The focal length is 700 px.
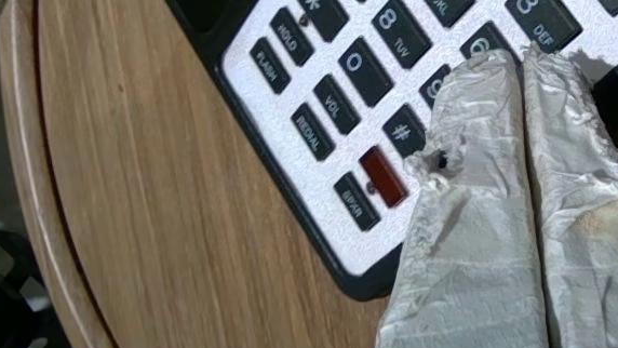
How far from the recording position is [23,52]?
337mm

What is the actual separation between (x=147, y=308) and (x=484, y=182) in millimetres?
246

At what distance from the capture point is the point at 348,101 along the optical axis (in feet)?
0.579

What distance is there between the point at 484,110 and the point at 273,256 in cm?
16.7

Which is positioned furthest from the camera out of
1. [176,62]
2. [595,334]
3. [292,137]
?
[176,62]

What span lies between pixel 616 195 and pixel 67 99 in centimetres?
28.4

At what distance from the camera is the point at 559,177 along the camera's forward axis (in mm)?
88

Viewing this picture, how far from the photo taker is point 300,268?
251 millimetres

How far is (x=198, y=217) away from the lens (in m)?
0.282

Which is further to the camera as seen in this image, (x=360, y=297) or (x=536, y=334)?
(x=360, y=297)

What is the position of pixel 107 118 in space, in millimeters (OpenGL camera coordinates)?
(-81, 24, -310)

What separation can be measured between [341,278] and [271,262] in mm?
67

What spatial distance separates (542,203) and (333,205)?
0.106m

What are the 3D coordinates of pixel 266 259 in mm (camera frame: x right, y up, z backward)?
(-14, -31, -262)

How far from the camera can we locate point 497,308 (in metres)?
0.074

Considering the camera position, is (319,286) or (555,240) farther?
(319,286)

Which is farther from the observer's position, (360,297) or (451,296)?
(360,297)

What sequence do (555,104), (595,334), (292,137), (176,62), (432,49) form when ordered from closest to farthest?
1. (595,334)
2. (555,104)
3. (432,49)
4. (292,137)
5. (176,62)

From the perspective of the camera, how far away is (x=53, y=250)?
0.341 meters

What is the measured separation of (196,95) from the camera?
0.890 ft

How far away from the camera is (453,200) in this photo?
0.088 metres

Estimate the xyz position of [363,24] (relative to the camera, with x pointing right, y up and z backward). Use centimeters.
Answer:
(1.3, 3.5, -16.5)

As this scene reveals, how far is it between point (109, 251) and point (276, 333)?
3.80 inches
